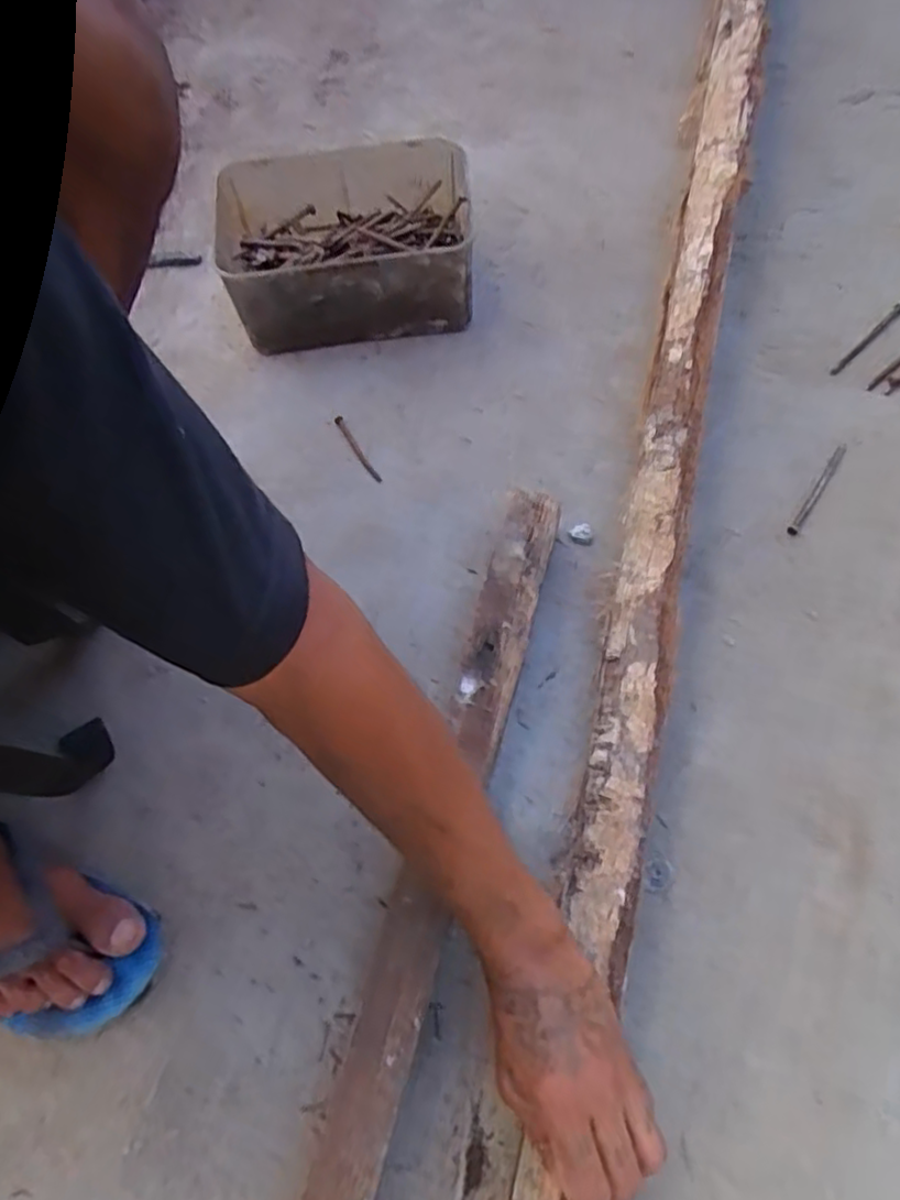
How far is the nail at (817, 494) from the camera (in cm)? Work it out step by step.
Endpoints: (843, 444), (789, 536)
Actual span ≈ 8.6 cm
Span in pixels = √((843 − 789)² + (536 − 444)²) = 107 px
Focal length ≈ 730 px
Depth = focal length × actual span / span in pixels = 730 × 8.6 / 107 = 58.7 cm
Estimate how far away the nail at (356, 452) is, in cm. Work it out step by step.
Endpoints: (335, 416), (378, 483)
Actual span ≈ 6.9 cm
Span in pixels = √((378 − 335)² + (483 − 416)²) = 80 px
Depth = focal length × actual span / span in pixels = 730 × 6.9 / 80 = 63.0 cm
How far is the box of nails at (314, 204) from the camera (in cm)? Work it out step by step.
Endpoints: (214, 246), (472, 246)
Actual span ≈ 23.1 cm
Span in pixels = 472 − 214 = 258 px
Depth = focal length × actual span / span in pixels = 730 × 23.1 / 258 = 65.4 cm
